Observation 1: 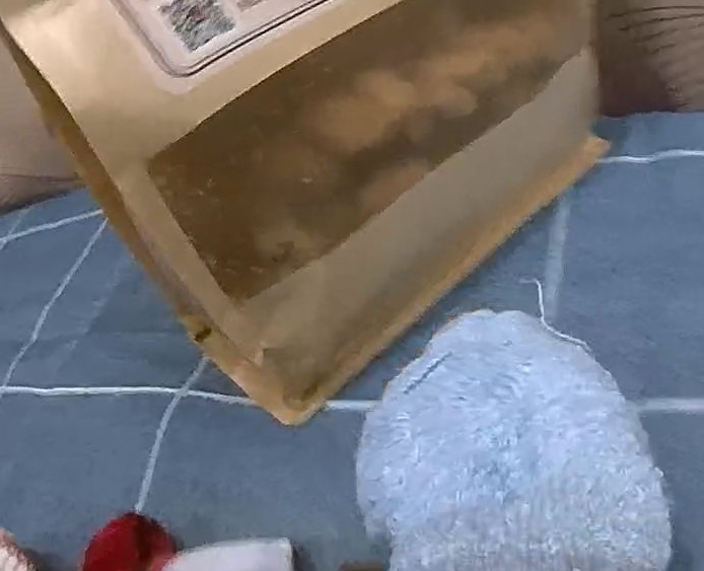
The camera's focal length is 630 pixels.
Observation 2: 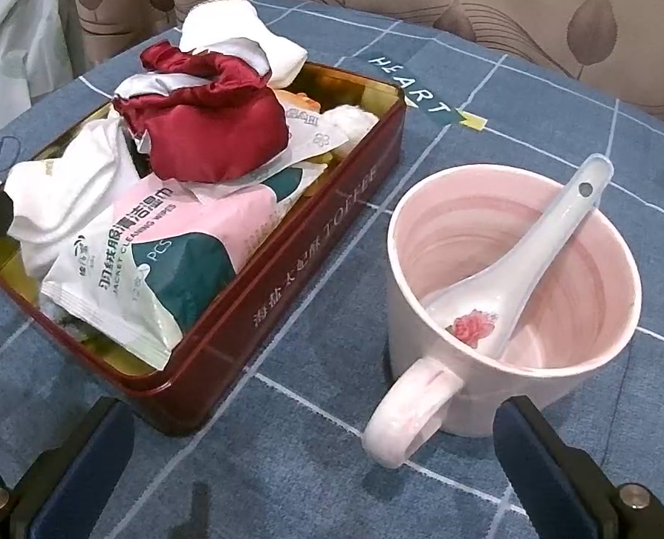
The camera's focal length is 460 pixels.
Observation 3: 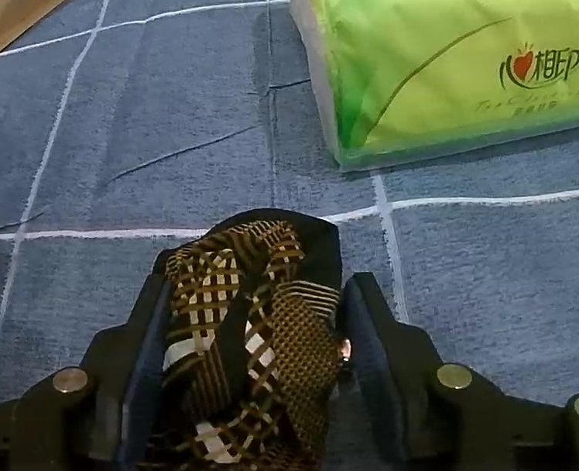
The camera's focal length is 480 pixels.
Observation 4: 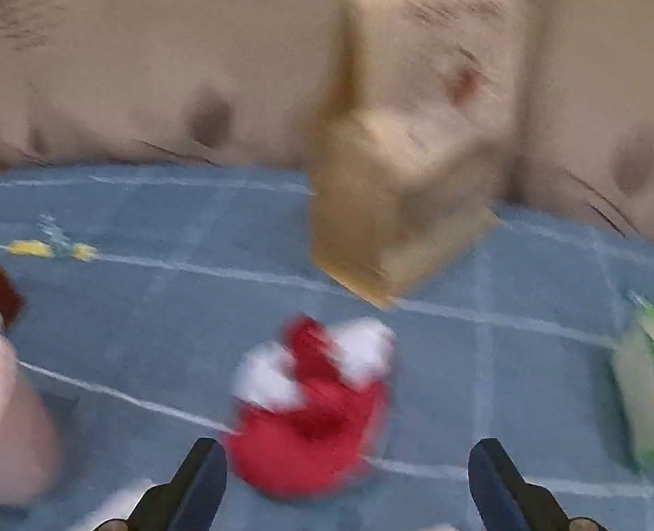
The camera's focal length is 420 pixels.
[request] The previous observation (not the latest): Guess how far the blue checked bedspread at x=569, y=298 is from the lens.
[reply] 12.0 centimetres.
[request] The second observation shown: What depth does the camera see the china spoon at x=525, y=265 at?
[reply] 17.9 centimetres.
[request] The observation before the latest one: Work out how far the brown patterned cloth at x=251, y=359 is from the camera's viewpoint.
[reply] 9.7 centimetres.
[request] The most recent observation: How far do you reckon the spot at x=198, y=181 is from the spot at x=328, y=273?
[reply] 20.5 centimetres.
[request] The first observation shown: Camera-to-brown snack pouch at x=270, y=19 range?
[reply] 14.7 centimetres.
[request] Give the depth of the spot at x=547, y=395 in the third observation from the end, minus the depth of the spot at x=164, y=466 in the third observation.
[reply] 3.9 centimetres.
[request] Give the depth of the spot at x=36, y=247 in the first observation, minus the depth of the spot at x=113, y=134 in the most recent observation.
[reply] -9.5 centimetres.
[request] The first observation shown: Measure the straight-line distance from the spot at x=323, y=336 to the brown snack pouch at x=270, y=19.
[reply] 9.1 centimetres.
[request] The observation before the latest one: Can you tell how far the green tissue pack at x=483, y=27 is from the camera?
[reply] 10.9 centimetres.
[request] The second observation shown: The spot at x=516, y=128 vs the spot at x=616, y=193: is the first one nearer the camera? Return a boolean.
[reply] False
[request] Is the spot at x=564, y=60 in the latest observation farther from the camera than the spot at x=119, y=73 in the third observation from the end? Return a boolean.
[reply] False
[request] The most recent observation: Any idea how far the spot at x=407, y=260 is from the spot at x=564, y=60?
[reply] 23.7 centimetres.
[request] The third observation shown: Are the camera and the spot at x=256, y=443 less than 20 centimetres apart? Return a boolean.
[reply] True
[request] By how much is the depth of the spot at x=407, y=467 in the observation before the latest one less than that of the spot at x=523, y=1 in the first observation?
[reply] 12.0 centimetres.
